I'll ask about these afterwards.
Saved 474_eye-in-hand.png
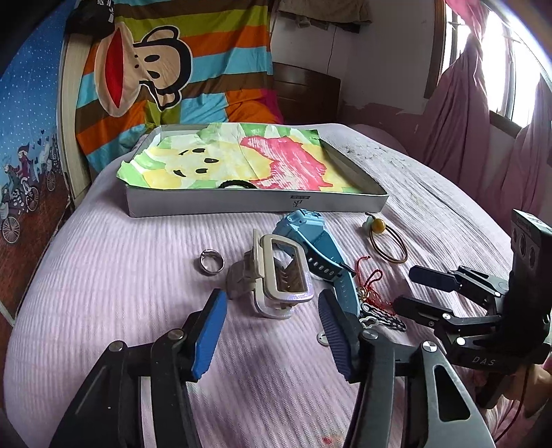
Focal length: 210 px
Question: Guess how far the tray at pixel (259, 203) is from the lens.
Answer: Its depth is about 21.6 centimetres.

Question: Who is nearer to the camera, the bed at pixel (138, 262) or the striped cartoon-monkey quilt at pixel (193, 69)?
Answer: The closer one is the bed.

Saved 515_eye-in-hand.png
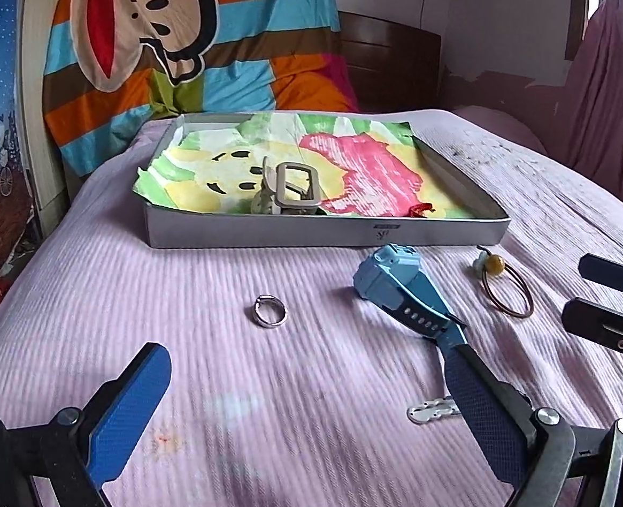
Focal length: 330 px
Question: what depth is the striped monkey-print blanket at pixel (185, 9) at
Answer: The striped monkey-print blanket at pixel (185, 9) sits about 103.9 centimetres away.

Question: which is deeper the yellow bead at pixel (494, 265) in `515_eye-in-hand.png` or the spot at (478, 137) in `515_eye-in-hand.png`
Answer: That's the spot at (478, 137) in `515_eye-in-hand.png`.

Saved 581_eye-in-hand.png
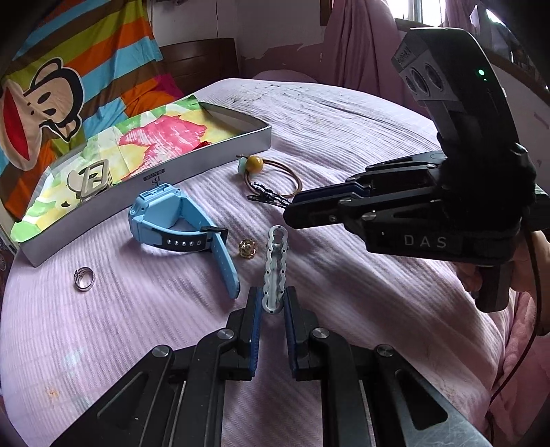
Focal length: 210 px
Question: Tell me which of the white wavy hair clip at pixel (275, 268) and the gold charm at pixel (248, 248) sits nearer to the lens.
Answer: It's the white wavy hair clip.

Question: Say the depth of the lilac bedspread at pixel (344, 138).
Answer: The lilac bedspread at pixel (344, 138) sits about 25.6 centimetres away.

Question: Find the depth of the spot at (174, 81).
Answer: The camera is 104.4 centimetres from the spot at (174, 81).

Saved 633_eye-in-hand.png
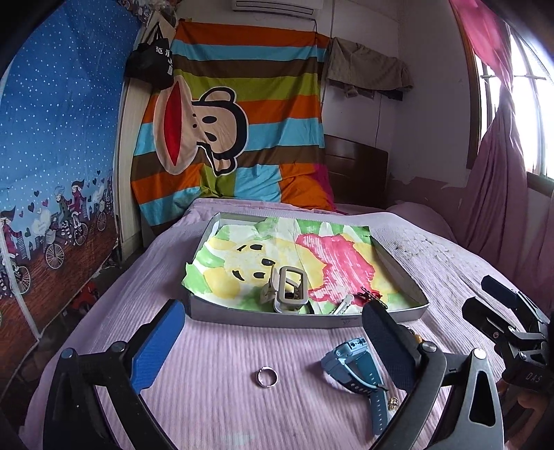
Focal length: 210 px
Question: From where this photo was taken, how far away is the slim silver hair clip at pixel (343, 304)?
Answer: Somewhere near 27.3 centimetres.

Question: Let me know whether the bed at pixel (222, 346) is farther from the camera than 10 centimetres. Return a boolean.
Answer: true

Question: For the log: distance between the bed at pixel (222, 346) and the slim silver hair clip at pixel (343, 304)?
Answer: About 17.1 centimetres apart.

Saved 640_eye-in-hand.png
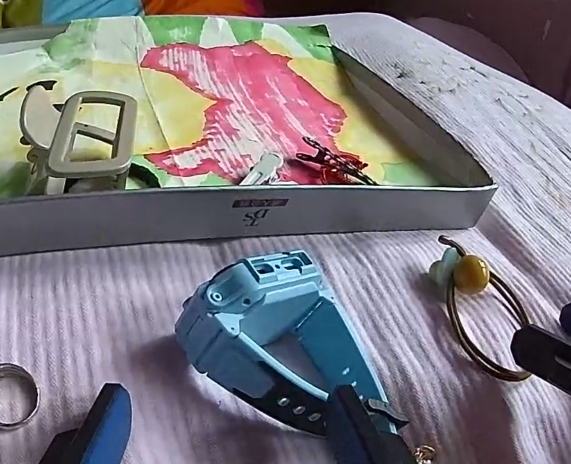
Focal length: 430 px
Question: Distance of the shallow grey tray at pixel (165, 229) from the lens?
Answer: I'd estimate 16.4 centimetres.

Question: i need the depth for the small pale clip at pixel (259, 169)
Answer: About 21.8 centimetres from the camera.

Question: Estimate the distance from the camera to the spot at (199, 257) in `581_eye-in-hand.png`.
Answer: I'd say 15.0 centimetres.

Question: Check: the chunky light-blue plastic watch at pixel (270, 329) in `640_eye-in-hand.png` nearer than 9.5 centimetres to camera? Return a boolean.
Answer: false

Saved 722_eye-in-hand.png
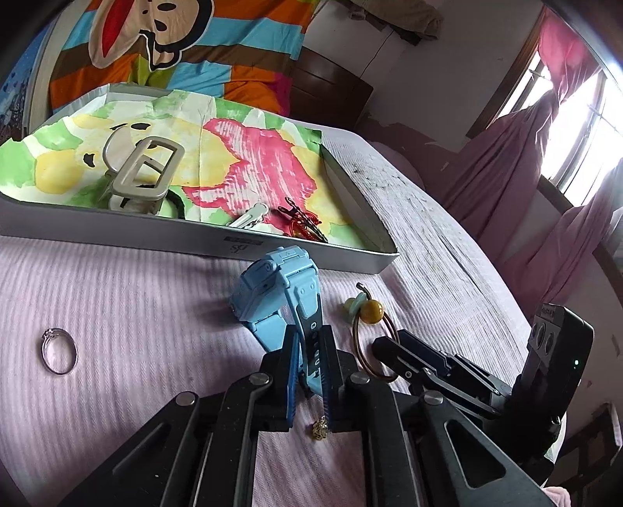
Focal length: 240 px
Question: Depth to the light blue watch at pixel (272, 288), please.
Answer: About 10.7 centimetres.

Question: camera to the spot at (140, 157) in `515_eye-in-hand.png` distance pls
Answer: Approximately 41.6 centimetres.

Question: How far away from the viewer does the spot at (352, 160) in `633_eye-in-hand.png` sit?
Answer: Looks like 156.3 centimetres.

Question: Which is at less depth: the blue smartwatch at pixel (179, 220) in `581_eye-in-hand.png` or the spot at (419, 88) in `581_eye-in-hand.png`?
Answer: It looks like the spot at (419, 88) in `581_eye-in-hand.png` is nearer.

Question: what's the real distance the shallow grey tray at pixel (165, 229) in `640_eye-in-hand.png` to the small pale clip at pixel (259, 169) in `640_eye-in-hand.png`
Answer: About 7.1 centimetres, straight-line.

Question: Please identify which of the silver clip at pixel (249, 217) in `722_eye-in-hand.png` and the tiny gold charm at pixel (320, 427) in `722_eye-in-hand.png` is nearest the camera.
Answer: That's the tiny gold charm.

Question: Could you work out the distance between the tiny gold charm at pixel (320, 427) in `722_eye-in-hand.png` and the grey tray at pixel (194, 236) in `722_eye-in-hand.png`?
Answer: Roughly 12.4 centimetres.

